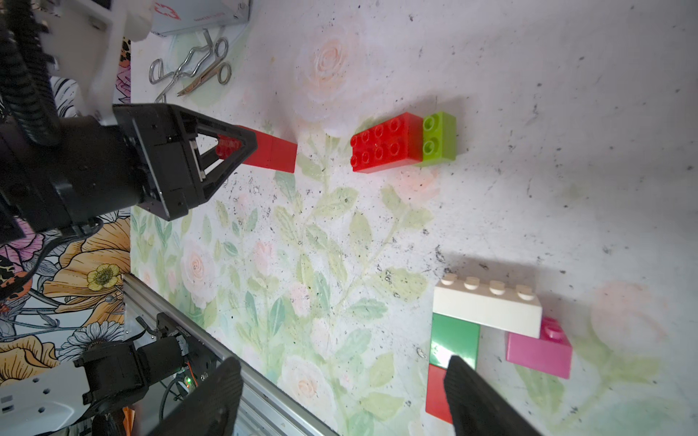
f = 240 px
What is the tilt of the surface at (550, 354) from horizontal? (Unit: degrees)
1 deg
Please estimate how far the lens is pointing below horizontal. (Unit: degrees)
59 deg
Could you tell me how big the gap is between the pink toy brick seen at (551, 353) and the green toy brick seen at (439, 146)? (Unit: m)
0.116 metres
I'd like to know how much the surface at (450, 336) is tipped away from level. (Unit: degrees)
1 deg
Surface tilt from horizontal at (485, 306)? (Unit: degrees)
1 deg
